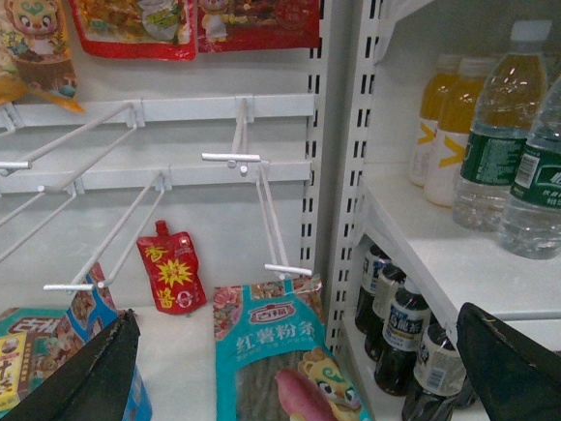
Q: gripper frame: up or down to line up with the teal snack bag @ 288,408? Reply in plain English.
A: In gripper coordinates, pointing straight at the teal snack bag @ 288,408 requires the gripper to move down.
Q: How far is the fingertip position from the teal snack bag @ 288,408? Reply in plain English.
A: Right now, the teal snack bag @ 288,408 is 17 inches from the gripper tips.
